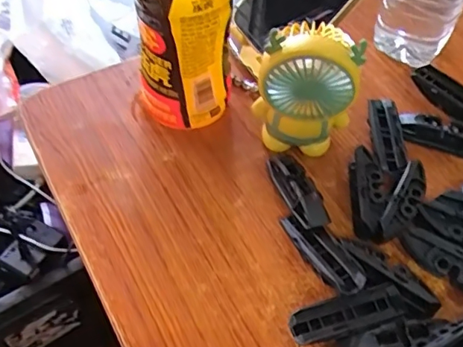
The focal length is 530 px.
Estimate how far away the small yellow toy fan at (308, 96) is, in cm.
37.8
